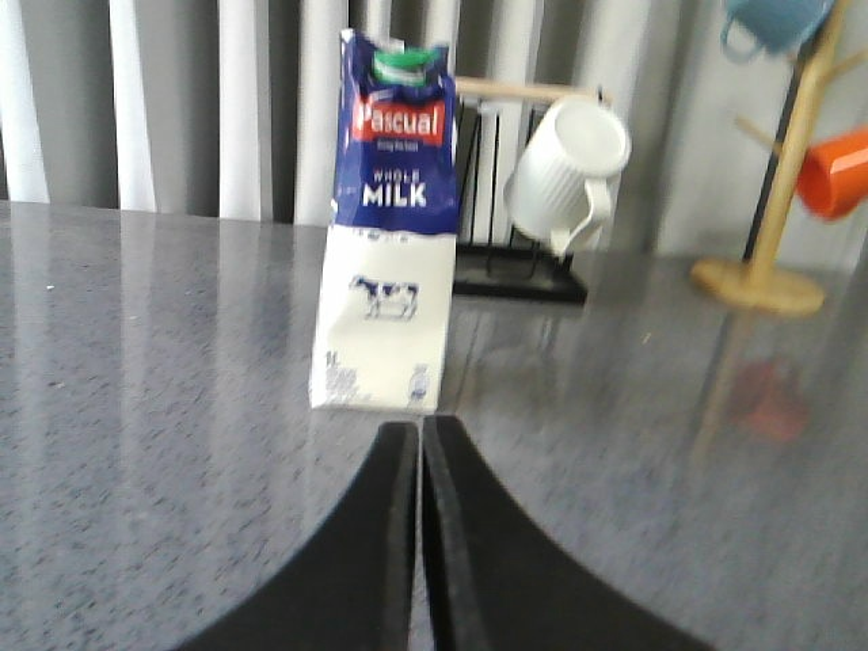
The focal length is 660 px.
<question>Seen from the camera, in which direction would pushing the cup sideways first bring it nearer to the wooden mug tree: left or right?
Options: left | right</question>
<answer>right</answer>
<question>In image pixels, stepping by dx = x of the cup minus x of the blue mug moves you which way, left or right?
Options: left | right</question>
<answer>left</answer>
<question>Rotate this image 180 degrees: would the wooden mug tree then appear higher than the blue mug?
Options: no | yes</question>
<answer>yes</answer>
